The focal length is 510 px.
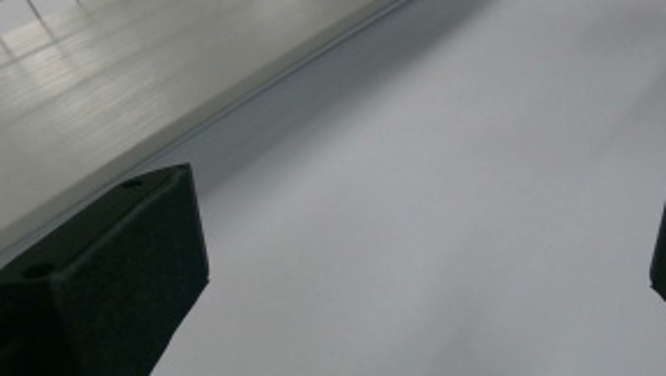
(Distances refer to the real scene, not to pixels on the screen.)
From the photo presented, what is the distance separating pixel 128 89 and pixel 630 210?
255 millimetres

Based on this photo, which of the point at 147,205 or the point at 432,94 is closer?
the point at 147,205

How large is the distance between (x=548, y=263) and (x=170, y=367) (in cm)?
15.0

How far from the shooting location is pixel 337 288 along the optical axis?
0.201 m

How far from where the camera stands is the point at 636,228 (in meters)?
0.201

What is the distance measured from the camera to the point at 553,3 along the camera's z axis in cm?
32.1

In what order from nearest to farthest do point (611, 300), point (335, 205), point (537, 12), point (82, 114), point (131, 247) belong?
point (131, 247) → point (611, 300) → point (335, 205) → point (82, 114) → point (537, 12)

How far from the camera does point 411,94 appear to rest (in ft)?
0.901

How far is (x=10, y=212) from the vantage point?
9.08 inches

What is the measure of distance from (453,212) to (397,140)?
53 millimetres

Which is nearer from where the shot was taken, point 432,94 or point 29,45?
point 432,94

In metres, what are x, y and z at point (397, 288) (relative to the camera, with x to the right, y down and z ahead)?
(0.026, 0.040, 0.198)

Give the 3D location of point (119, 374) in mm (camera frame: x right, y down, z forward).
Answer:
(-30, 27, 75)

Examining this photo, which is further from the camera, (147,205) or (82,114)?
(82,114)

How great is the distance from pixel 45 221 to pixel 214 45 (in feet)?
0.427

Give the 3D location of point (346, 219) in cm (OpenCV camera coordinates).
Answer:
(0.7, 1.4, 22.4)

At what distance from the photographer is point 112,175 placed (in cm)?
24.6

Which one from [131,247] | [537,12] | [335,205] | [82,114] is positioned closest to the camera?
[131,247]

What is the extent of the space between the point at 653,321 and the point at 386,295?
10.1cm

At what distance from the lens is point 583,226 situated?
0.673ft

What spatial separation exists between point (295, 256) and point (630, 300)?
0.441 ft

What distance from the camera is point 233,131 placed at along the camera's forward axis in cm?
27.0

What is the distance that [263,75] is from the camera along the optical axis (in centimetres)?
27.9
